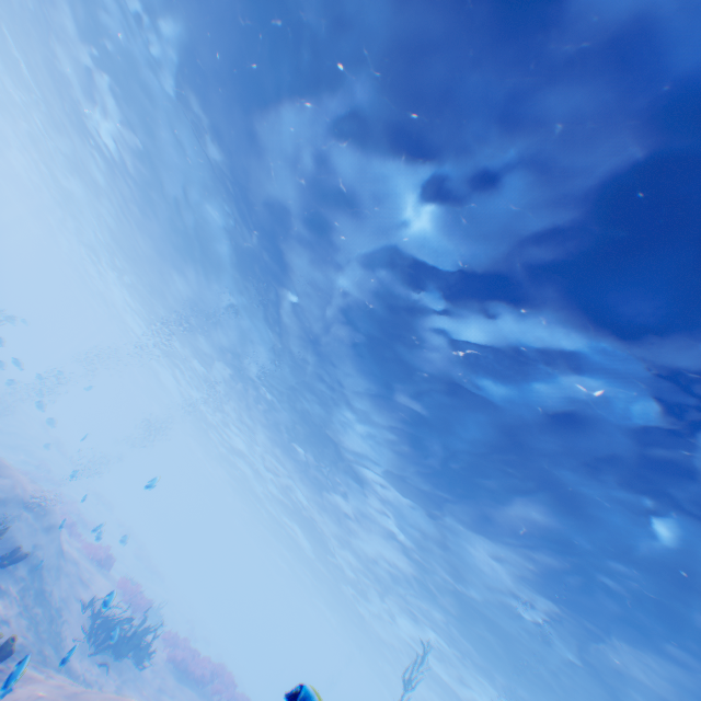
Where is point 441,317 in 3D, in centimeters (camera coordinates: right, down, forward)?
(255, -93, 977)

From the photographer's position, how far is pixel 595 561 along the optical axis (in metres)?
10.4

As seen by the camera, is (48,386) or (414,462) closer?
(414,462)

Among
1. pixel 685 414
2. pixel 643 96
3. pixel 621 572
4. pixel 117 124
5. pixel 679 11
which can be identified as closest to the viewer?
pixel 679 11

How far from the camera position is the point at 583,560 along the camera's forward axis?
35.2 feet

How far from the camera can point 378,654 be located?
40969mm

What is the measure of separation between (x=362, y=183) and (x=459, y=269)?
3512 mm

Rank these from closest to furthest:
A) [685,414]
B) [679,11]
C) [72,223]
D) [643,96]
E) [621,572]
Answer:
[679,11] → [643,96] → [685,414] → [621,572] → [72,223]

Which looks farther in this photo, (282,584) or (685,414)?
(282,584)

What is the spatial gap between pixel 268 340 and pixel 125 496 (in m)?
66.1

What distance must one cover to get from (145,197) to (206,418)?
1073 inches

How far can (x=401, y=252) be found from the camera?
9.62 m

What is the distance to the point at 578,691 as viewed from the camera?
1471 cm

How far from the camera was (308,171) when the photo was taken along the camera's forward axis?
10484mm

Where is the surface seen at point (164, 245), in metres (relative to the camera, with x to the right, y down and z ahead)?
(-11.60, -6.54, 21.91)

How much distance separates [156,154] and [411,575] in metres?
26.7

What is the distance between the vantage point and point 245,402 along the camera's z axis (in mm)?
26812

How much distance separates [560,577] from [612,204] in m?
12.1

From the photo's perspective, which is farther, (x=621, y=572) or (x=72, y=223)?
(x=72, y=223)

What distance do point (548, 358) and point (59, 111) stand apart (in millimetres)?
31822

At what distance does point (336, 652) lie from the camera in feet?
229

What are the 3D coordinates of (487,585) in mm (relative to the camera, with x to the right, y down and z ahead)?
(6070, 10374, 15477)

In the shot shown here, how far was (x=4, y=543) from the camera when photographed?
29.6 ft
